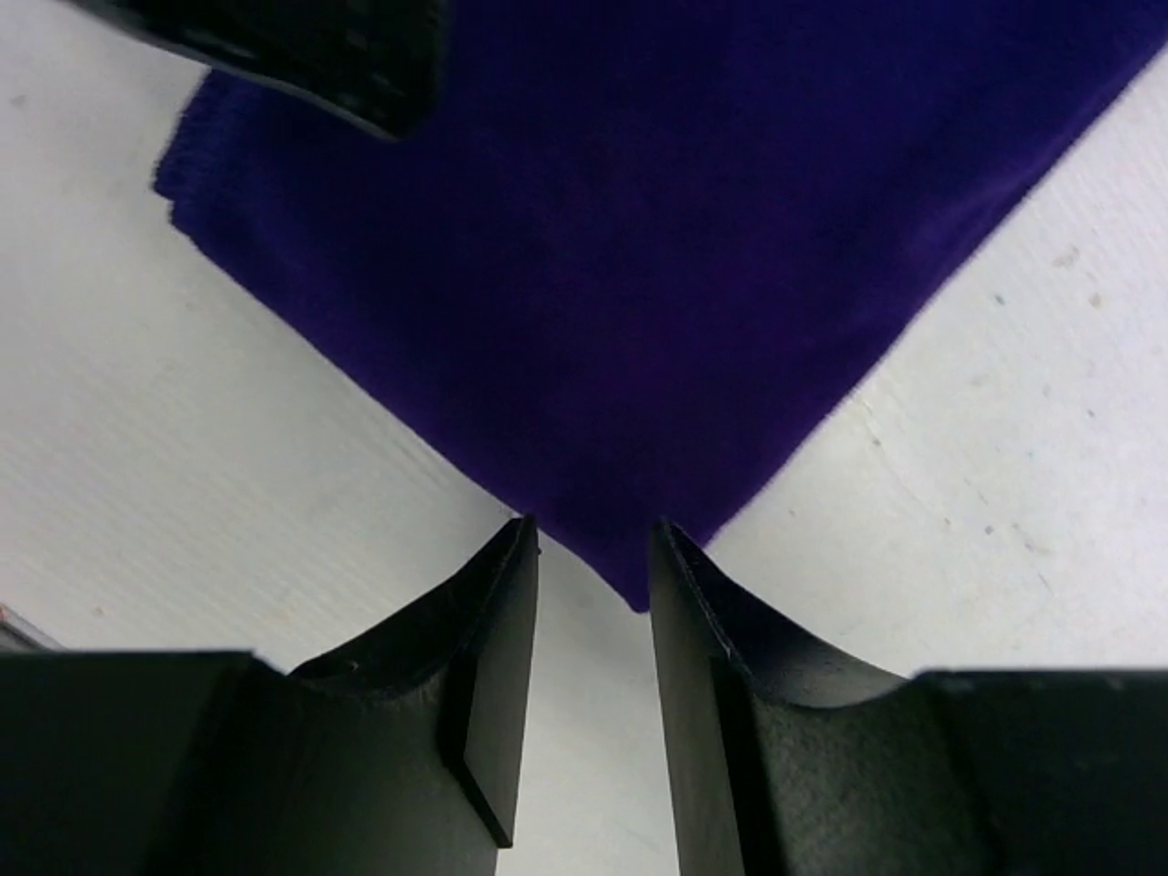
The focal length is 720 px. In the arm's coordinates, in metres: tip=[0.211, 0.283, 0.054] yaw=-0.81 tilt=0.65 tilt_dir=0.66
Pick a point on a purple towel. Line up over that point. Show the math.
Purple towel: pixel (667, 218)
Where the gripper would land: (583, 489)
Offset right in the picture ≈ 0.020 m
Offset up in the picture ≈ 0.066 m
Picture right, in the arm's axes = (cos(yaw), sin(yaw)) = (cos(-0.81), sin(-0.81)) = (0.689, -0.724)
Picture up, in the arm's axes = (-sin(yaw), cos(yaw)) = (0.724, 0.689)
Move = offset right · picture right + offset up · picture up = 0.020 · (0.689, -0.724) + 0.066 · (0.724, 0.689) = (0.062, 0.031) m
Target = tip + move = (0.211, 0.283) + (0.062, 0.031) = (0.273, 0.314) m
Length of the move = √(0.062² + 0.031²) = 0.069 m
Already lined up (within 0.02 m)? 0.069 ≥ 0.02, so no
